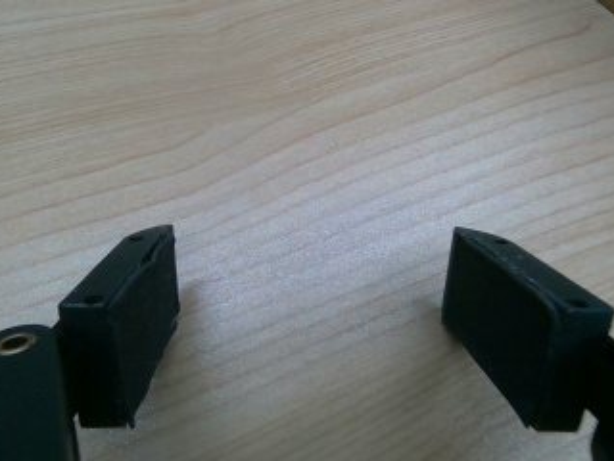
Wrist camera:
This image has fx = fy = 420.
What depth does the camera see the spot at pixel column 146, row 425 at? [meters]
about 0.092 meters

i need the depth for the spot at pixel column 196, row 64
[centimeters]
about 15.1 centimeters

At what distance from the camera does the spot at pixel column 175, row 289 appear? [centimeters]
about 9.1 centimeters

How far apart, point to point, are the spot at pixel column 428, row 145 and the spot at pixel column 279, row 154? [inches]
about 1.9 inches

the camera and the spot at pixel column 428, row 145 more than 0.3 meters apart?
no

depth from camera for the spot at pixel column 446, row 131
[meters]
about 0.143 meters

